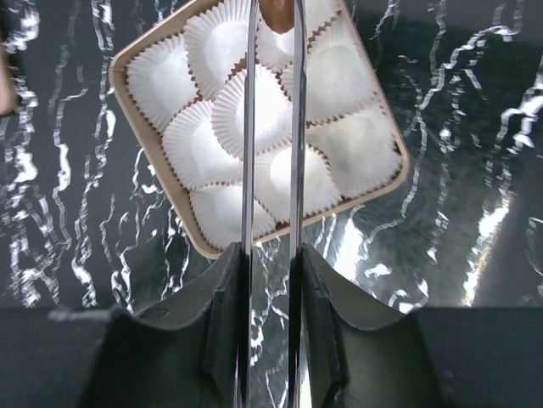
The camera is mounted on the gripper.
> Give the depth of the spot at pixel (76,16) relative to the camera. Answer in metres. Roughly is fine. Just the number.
0.32
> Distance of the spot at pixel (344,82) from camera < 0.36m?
Yes.
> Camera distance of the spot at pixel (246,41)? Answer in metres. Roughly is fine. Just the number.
0.26
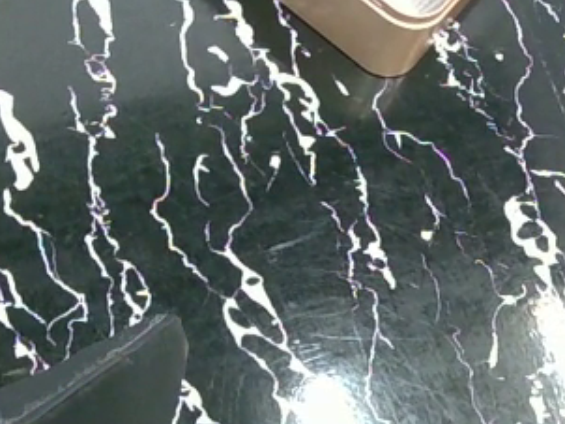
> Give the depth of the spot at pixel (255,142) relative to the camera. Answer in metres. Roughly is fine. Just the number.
0.40
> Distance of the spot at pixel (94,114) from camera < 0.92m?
Yes.
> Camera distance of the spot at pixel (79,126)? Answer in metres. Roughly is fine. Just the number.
0.39
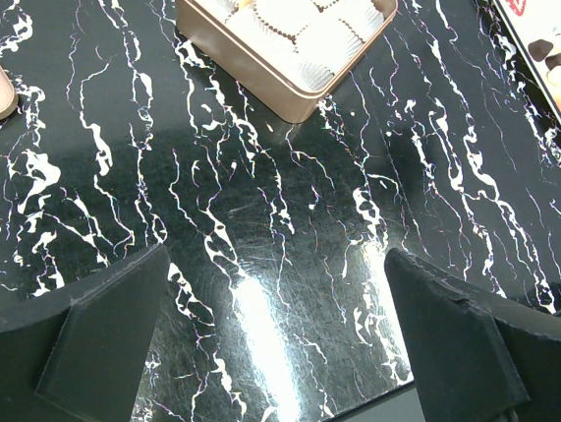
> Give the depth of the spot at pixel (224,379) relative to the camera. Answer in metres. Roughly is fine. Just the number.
0.34
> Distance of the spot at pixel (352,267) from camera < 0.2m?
No.
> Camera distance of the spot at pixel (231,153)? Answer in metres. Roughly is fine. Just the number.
0.39
